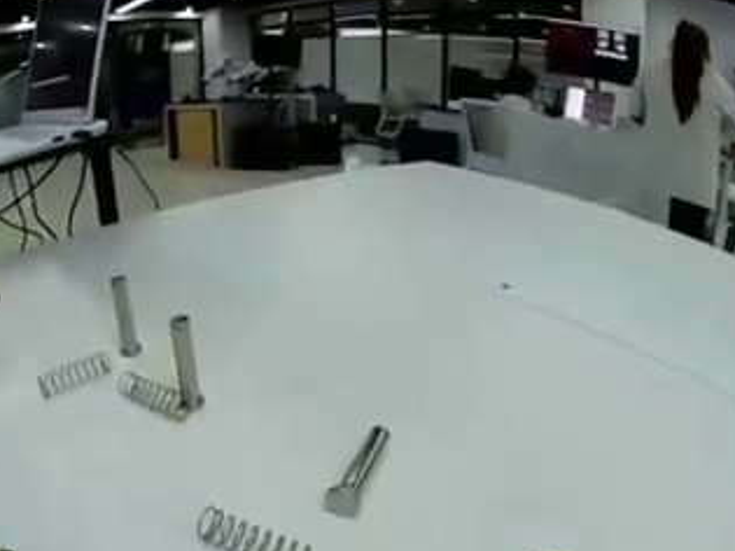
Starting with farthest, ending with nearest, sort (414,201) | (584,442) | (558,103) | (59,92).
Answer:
(558,103) > (414,201) > (59,92) > (584,442)

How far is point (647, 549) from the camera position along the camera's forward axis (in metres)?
0.197

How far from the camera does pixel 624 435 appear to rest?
0.284m

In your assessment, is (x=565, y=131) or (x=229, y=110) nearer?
(x=565, y=131)

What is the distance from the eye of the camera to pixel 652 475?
249 mm

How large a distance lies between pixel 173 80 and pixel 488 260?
6250 mm

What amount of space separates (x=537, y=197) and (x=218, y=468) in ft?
2.817

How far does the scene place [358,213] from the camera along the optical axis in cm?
70.9

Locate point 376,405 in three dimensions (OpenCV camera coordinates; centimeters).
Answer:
(0.7, 7.9, 29.7)

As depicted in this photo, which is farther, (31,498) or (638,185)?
(638,185)

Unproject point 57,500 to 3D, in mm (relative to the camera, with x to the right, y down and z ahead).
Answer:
(-153, 111, 193)

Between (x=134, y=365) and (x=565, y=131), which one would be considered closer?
(x=134, y=365)

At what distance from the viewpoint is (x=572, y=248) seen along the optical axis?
648 millimetres

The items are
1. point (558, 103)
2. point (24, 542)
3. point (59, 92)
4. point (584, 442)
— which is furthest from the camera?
point (558, 103)

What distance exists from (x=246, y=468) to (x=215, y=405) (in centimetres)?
6.0

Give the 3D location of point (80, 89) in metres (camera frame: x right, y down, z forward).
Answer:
(-0.340, -0.248, 0.514)

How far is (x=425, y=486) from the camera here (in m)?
0.235

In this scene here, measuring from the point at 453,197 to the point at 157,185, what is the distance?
4.017 m

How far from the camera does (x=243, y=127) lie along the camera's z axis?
4884 millimetres

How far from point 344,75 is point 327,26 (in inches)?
28.08

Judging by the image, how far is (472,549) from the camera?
19.9 centimetres

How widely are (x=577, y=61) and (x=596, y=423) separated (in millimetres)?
3314

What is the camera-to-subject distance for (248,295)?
434 mm
